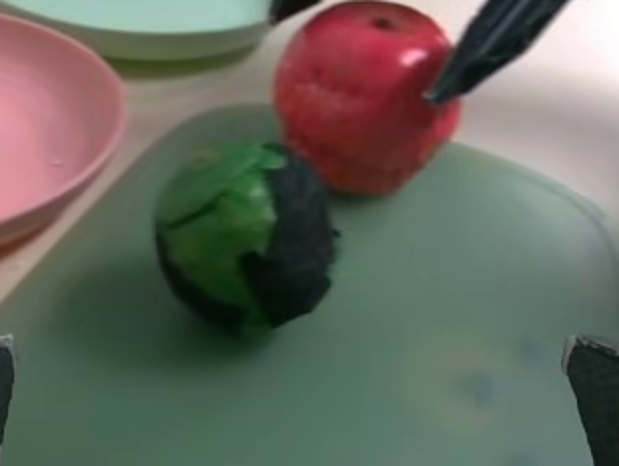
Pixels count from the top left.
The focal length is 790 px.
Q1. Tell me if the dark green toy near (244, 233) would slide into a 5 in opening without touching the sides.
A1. yes

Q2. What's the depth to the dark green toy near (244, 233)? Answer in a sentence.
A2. The dark green toy near (244, 233) has a depth from the camera of 0.220 m.

